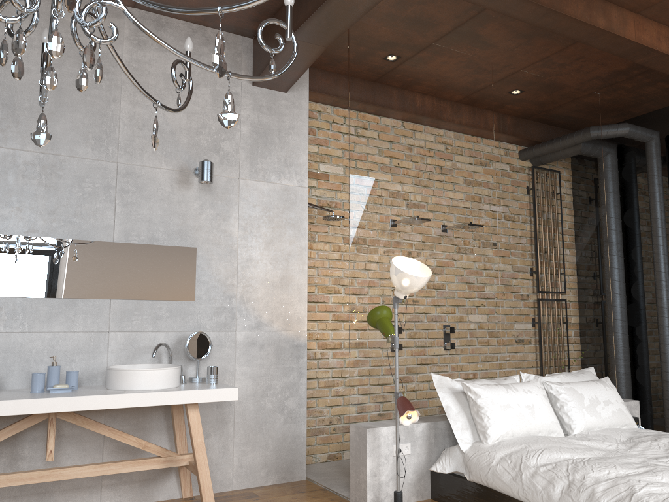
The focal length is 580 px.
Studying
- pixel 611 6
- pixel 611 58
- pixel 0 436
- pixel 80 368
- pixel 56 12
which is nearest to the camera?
pixel 56 12

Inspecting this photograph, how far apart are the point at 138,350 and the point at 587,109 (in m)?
4.51

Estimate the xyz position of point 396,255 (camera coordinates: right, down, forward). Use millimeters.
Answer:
(447, 31, 4191)

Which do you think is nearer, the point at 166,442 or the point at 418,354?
the point at 166,442

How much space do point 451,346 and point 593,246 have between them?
192 cm

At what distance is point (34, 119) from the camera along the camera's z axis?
3.68 metres

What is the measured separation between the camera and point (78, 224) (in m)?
3.74

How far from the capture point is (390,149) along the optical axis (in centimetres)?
427

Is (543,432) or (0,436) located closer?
(0,436)

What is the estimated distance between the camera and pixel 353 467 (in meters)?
3.78

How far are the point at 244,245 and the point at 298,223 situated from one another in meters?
0.49

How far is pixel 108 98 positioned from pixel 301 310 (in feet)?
6.69

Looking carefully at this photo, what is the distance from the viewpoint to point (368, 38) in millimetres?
4280

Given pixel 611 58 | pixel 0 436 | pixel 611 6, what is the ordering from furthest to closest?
pixel 611 58, pixel 611 6, pixel 0 436

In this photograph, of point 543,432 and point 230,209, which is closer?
point 543,432

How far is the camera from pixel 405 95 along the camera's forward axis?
4.40 meters

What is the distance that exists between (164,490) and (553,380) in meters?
2.89

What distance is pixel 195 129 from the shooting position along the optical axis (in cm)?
420

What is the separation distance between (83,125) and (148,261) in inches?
38.8

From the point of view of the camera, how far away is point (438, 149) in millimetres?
4498

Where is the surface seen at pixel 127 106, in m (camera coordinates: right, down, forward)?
(-1.42, -0.99, 3.98)

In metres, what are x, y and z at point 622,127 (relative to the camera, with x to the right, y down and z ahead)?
(2.78, -1.19, 5.59)

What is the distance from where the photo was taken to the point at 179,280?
4023mm
